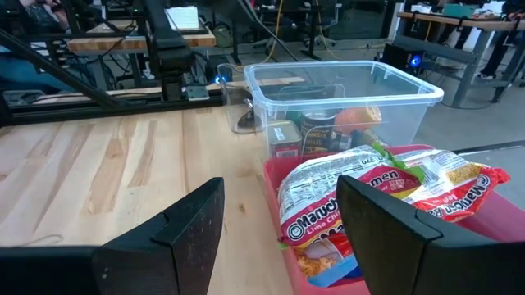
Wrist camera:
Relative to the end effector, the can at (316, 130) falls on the right.
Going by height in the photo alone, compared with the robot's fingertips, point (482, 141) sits higher.
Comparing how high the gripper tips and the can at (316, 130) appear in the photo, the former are lower.
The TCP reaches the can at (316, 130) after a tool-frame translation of 62 millimeters right, 50 millimeters down and 250 millimeters forward.
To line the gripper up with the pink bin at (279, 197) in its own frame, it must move 90 millimeters down.
